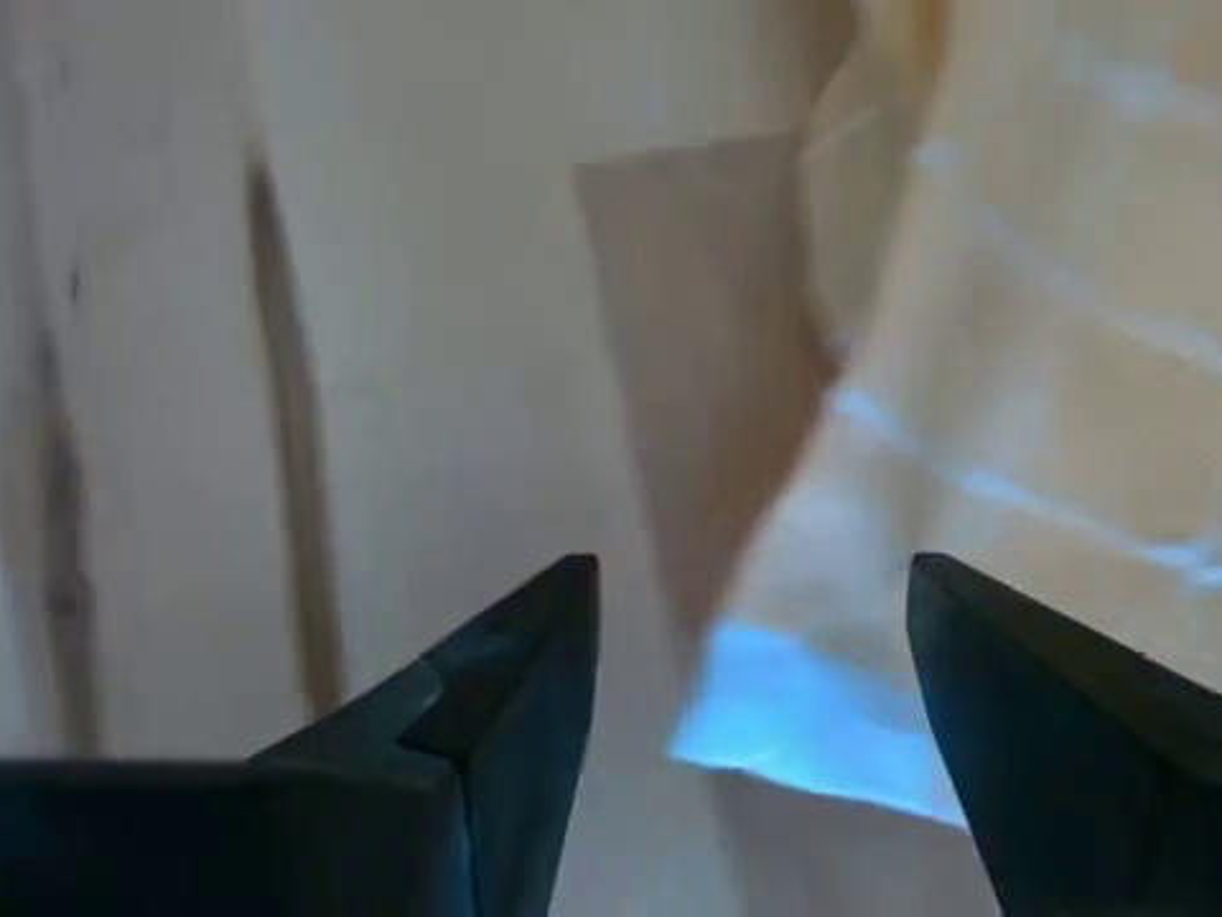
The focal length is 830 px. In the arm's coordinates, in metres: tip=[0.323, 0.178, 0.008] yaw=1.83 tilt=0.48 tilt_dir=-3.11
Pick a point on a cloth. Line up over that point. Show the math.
Cloth: at (1154, 194)
Where the gripper would land: (748, 595)
Offset right in the image ≈ 0.073 m
Offset up in the image ≈ 0.068 m
Image right, in the arm's axes = (cos(yaw), sin(yaw)) = (cos(1.83), sin(1.83)) = (-0.256, 0.967)
Image up, in the arm's axes = (-sin(yaw), cos(yaw)) = (-0.967, -0.256)
Move = offset right × image right + offset up × image up = 0.073 × (-0.256, 0.967) + 0.068 × (-0.967, -0.256) = (-0.084, 0.053) m
Goal = tip + move = (0.323, 0.178) + (-0.084, 0.053) = (0.239, 0.231) m
Length of the move = √((-0.084)² + 0.053²) = 0.099 m
Lined up before the move (within 0.02 m)? 0.099 ≥ 0.02, so no
